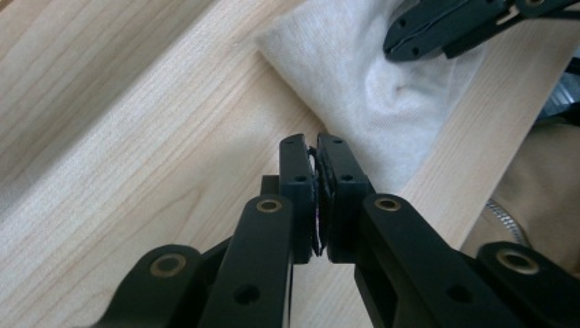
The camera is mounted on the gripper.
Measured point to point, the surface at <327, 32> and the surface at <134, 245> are 4.1 inches apart.
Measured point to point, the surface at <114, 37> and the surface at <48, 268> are 3.3 inches apart.
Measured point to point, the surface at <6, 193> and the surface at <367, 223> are 4.6 inches apart.
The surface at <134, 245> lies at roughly 4.3 inches from the camera.
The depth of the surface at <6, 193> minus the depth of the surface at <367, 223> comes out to 1.3 inches.
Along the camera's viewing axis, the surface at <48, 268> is 4.0 inches out.
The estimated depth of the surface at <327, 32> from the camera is 4.0 inches.
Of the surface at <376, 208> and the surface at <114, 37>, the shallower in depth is the surface at <376, 208>.
